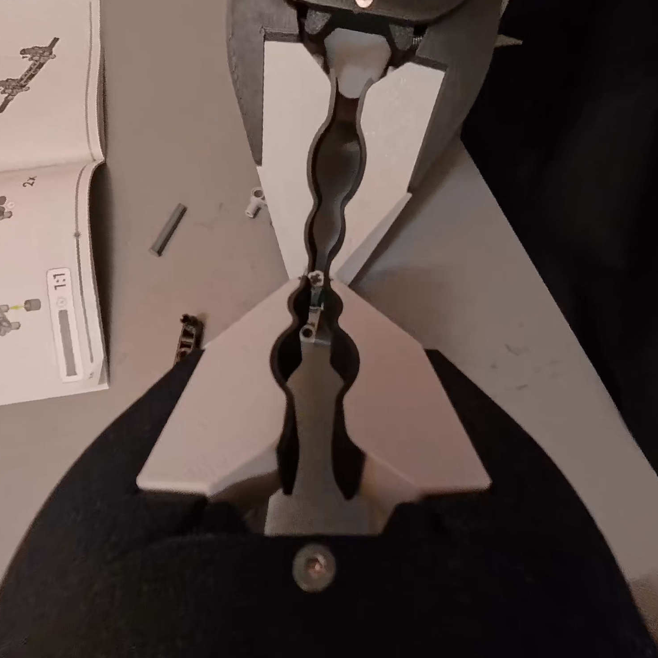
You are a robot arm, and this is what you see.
How far apart, point to point, are the small white connector located at (256, 208) and pixel (492, 176)? [mm] Tell me briefly.
Answer:
That's roughly 141 mm.
Report the depth value at pixel (222, 271). [mm] Tell me briefly.
Answer:
It's about 187 mm away.
Pixel (115, 333) from pixel (452, 214), distance? [mm] Tell me briefly.
Answer:
They're about 189 mm apart.
Compute the depth of the small white connector located at (256, 208) in camera coordinates. [mm] Tell me briefly.
Answer:
It's 192 mm away.
